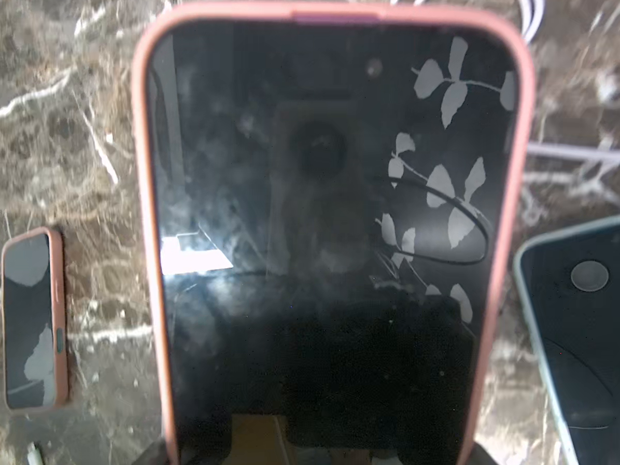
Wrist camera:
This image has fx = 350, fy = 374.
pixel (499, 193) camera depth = 71 millimetres
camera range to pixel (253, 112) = 72 millimetres
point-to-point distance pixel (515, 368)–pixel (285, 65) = 186 millimetres
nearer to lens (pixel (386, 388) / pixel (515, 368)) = Pixel (386, 388)
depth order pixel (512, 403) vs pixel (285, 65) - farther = Pixel (512, 403)
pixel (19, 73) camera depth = 384 millimetres
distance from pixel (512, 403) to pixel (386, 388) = 140 millimetres
